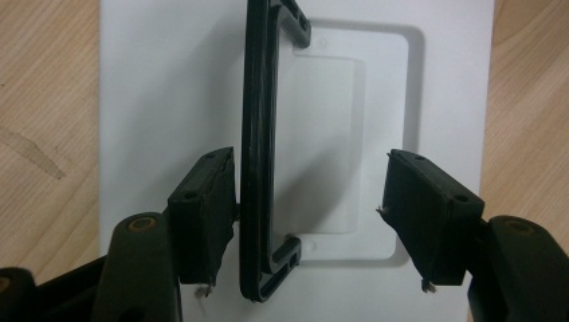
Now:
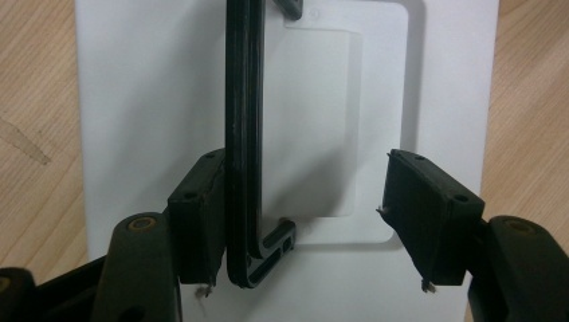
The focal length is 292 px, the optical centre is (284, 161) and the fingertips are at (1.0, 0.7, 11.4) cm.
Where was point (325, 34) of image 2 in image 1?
[331, 61]
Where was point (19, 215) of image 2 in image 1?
[31, 228]
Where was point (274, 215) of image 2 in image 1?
[281, 231]
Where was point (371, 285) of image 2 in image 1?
[373, 300]
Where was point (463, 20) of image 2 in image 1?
[459, 50]
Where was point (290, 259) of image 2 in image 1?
[295, 275]
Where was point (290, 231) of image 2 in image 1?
[296, 247]
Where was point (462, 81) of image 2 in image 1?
[459, 105]
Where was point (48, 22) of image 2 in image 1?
[71, 45]
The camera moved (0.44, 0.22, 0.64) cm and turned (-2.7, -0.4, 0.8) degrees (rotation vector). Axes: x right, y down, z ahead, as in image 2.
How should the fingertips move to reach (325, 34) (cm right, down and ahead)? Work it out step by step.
Same point in image 1: (331, 61)
Lens distortion: small
Corrected for the turn = (331, 61) rotated by (2.7, 0.4, -0.8) degrees = (332, 45)
Parallax in y = 45 − 34 = 11 px
Pixels from centre = 45 − 161 = -116 px
Depth = (focal length × move down − pixels from centre × move ahead) / parallax = (292 × 0.22 − (-116) × 0.64) / 11 = (64.24 − (-74.24)) / 11 = 138.48 / 11 = 12.6 cm
Right of the camera = (x − centre x) × depth / focal length = (325 − 284) × 12.6 / 292 = 1.8 cm
Down from the camera = (y − centre y) × depth / focal length = (34 − 161) × 12.6 / 292 = -5.5 cm
From the fingertips = (right, down, depth) − fingertips = (1.8, -5.5, 12.6) − (1.0, 0.7, 11.4) = (0.8, -6.2, 1.2) cm
Would closing now pinch that exact spot? no
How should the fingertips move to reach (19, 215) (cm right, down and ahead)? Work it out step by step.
Same point in image 1: (31, 228)
Lens distortion: small
Corrected for the turn = (31, 228) rotated by (2.7, 0.4, -0.8) degrees = (38, 217)
Parallax in x = 38 − 19 = 19 px
Pixels from centre = 38 − 284 = -246 px
Depth = (focal length × move right − pixels from centre × move ahead) / parallax = (292 × 0.44 − (-246) × 0.64) / 19 = (128.48 − (-157.44)) / 19 = 285.92 / 19 = 15.0 cm
Right of the camera ≈ -13.8 cm
Down from the camera ≈ 2.8 cm
From the fingertips = (right, down, depth) − fingertips = (-13.8, 2.8, 15.0) − (1.0, 0.7, 11.4) = (-14.8, 2.1, 3.6) cm
Would closing now pinch that exact spot? no
